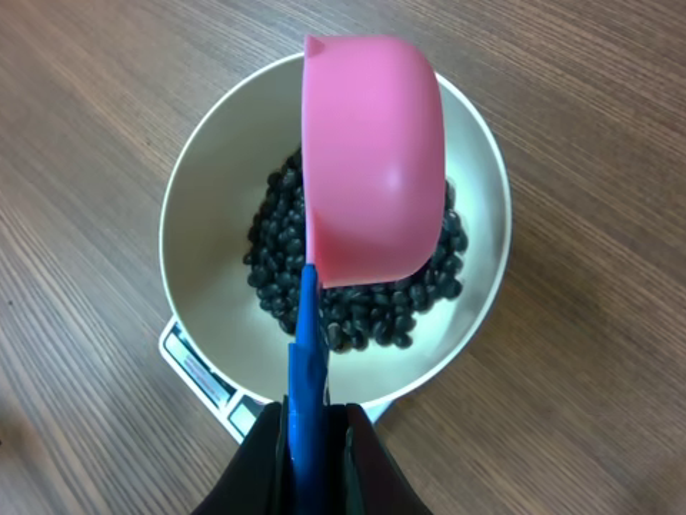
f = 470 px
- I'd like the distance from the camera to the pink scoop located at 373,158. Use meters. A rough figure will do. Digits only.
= 0.12
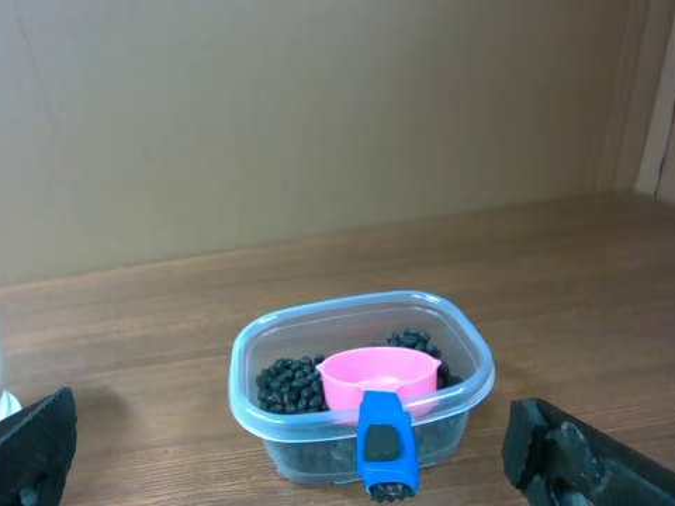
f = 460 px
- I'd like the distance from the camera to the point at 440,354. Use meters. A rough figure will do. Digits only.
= 0.33
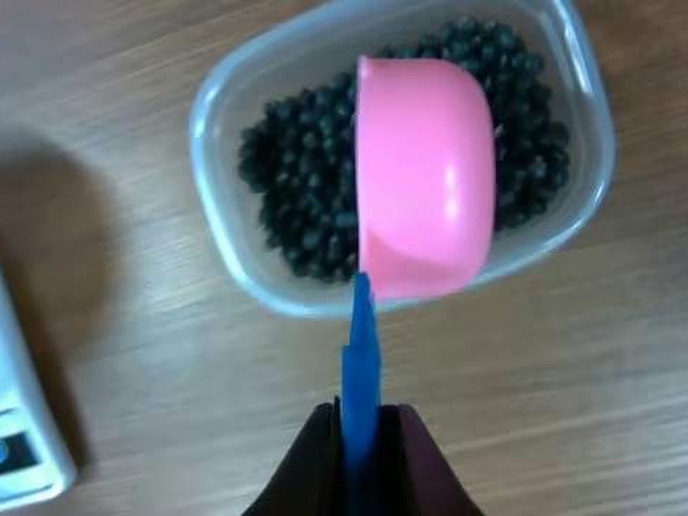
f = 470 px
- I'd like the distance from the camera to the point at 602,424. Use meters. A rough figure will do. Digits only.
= 0.24
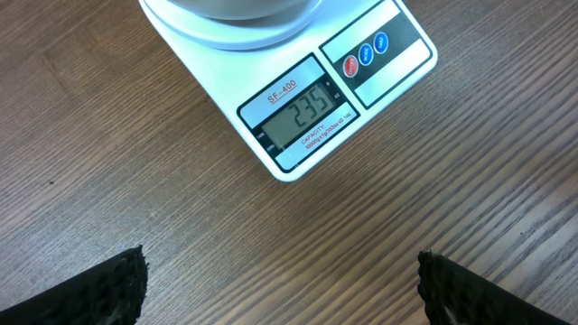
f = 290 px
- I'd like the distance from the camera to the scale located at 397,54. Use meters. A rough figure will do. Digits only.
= 0.21
